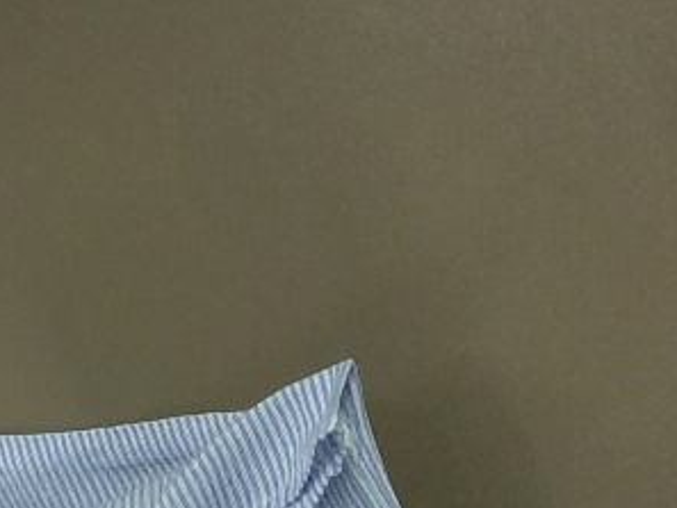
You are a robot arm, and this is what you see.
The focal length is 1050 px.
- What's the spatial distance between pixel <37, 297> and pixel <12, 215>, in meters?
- About 0.025 m, straight-line.
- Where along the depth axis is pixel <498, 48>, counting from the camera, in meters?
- The depth is 0.281 m.
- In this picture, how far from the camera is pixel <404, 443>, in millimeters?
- The depth is 277 mm.
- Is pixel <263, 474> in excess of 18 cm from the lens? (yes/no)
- yes
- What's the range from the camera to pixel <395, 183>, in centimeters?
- 28.3 cm from the camera.
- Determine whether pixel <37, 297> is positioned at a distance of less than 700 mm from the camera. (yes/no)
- yes
